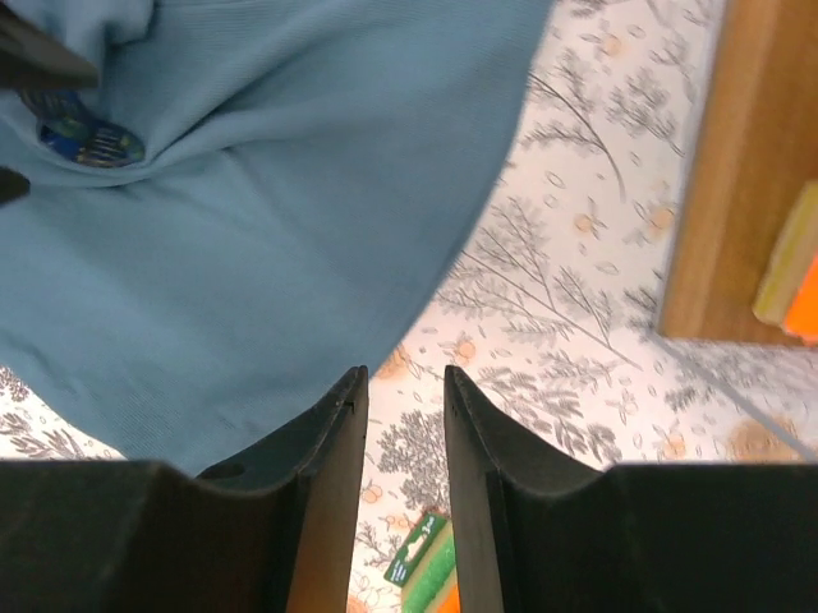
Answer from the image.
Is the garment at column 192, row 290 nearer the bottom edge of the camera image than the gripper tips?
No.
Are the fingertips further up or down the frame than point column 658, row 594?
In the frame, the fingertips appear further up.
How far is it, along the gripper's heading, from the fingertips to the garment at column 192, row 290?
Around 11.7 cm to go.
